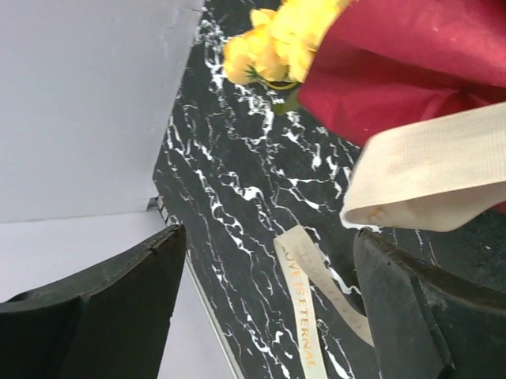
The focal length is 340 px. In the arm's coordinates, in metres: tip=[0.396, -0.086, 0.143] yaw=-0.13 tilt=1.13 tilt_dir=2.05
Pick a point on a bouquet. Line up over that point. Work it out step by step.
Bouquet: pixel (397, 63)
Going straight down, the gripper lands at: (414, 214)
Error right in the picture ≈ 0.031 m (measured parallel to the ground, though from here the point appears left of the landing spot)
Error up in the picture ≈ 0.077 m
Picture right, in the arm's axes = (cos(yaw), sin(yaw)) = (cos(-0.13), sin(-0.13)) = (0.992, -0.130)
Picture up, in the arm's axes = (-sin(yaw), cos(yaw)) = (0.130, 0.992)
Move = error right × picture right + error up × picture up = 0.031 × (0.992, -0.130) + 0.077 × (0.130, 0.992) = (0.041, 0.072) m
New position = tip + move = (0.396, -0.086) + (0.041, 0.072) = (0.437, -0.014) m
Length of the move = √(0.041² + 0.072²) = 0.083 m
Lined up to begin with (within 0.02 m)? 0.083 ≥ 0.02, so no
